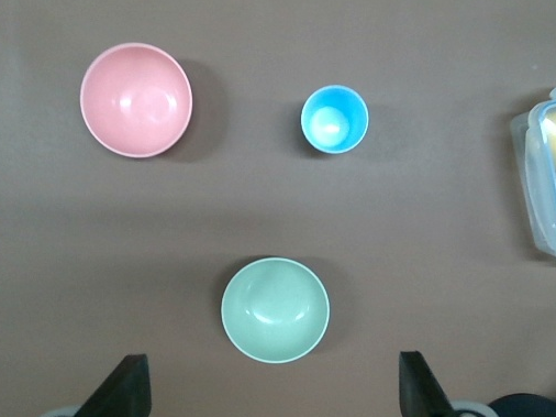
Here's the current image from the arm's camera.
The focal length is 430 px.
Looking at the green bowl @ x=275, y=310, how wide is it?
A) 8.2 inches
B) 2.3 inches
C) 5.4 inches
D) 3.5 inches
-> C) 5.4 inches
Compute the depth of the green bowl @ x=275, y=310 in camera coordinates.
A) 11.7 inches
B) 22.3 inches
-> B) 22.3 inches
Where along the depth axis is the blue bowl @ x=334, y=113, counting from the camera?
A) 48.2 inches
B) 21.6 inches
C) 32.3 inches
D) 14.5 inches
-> B) 21.6 inches
